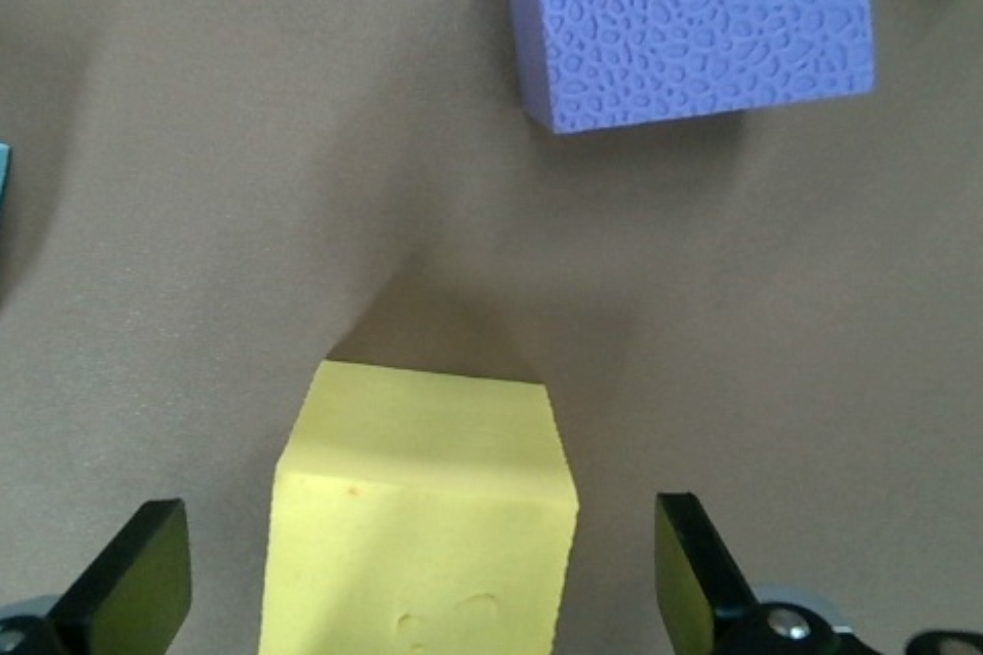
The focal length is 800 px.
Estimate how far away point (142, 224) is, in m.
0.205
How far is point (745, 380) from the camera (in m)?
0.220
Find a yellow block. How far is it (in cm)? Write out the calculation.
Pixel: (421, 520)
Opposite edges: (271, 533), (568, 560)
Size in pixels = √((568 − 271)² + (560 − 533)²) = 298 px
True size ≈ 5.9 cm
Distance from the camera = focal length × true size ÷ size in pixels = 800 × 5.9 ÷ 298 = 15.8 cm
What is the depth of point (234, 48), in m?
0.197
